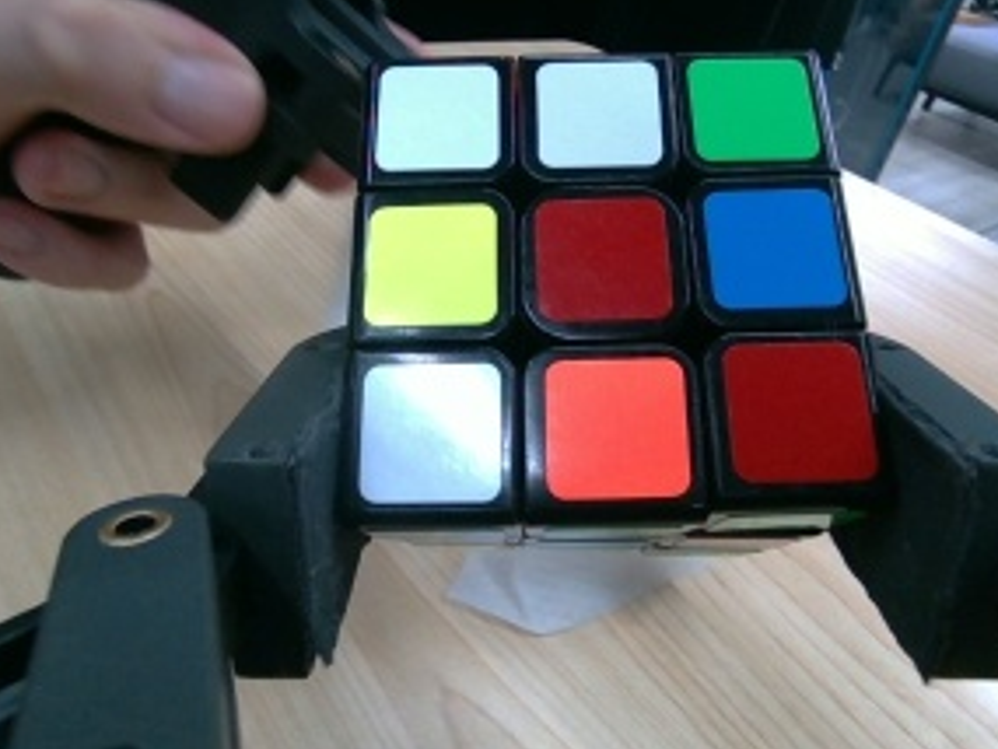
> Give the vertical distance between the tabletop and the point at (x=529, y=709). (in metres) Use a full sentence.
Relative to the tabletop, the height of the point at (x=529, y=709) is 0.000 m.
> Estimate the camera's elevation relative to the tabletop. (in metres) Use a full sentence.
The lens's height over the tabletop is 0.170 m.
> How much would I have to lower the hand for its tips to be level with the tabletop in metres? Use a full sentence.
The fingertips are 0.105 m off the tabletop.
